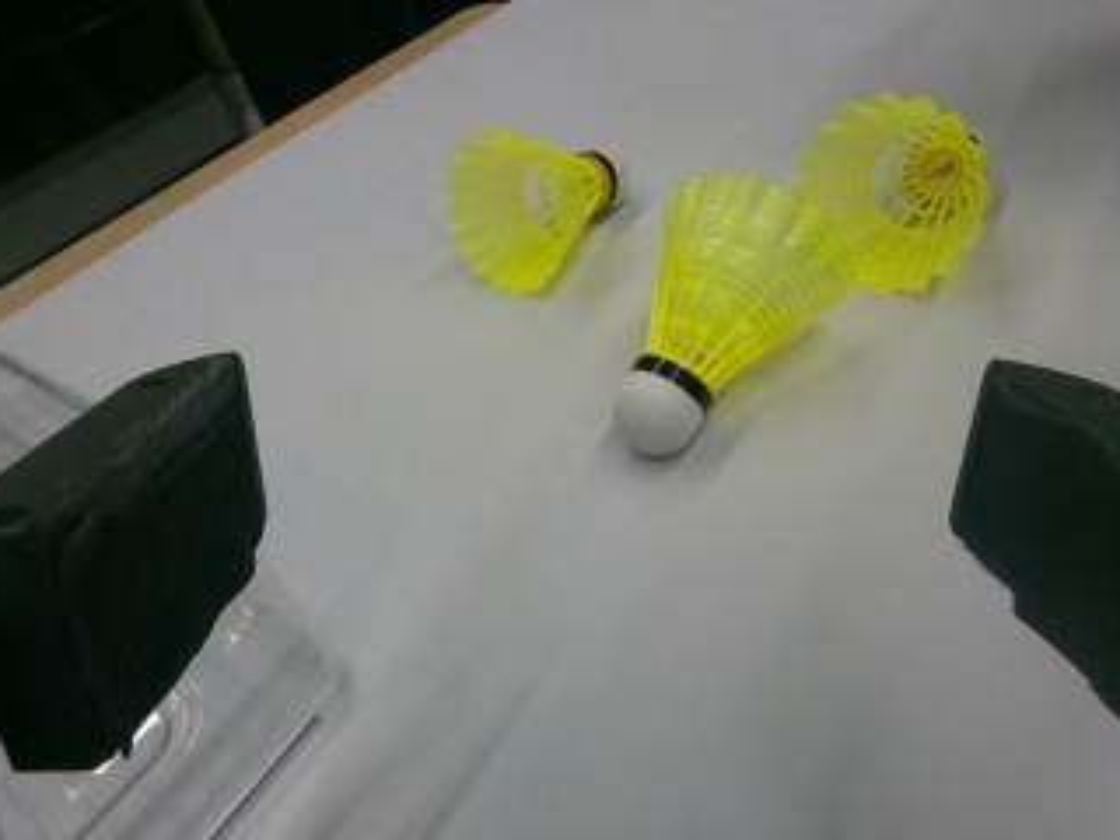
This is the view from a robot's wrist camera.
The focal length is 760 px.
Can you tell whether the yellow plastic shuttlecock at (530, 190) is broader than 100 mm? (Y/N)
N.
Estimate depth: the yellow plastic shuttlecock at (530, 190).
Depth: 0.317 m.
